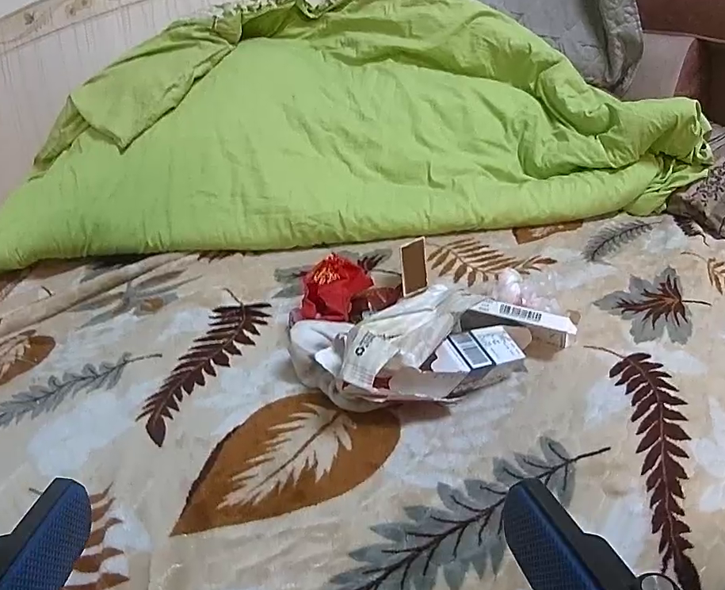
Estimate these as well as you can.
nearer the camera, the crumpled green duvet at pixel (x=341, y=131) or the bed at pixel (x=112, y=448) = bed
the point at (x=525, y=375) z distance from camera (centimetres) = 38
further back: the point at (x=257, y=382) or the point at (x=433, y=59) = point at (x=433, y=59)
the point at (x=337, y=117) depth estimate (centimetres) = 73
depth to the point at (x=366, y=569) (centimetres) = 23
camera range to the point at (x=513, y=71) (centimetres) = 80
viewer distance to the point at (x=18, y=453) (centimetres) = 30
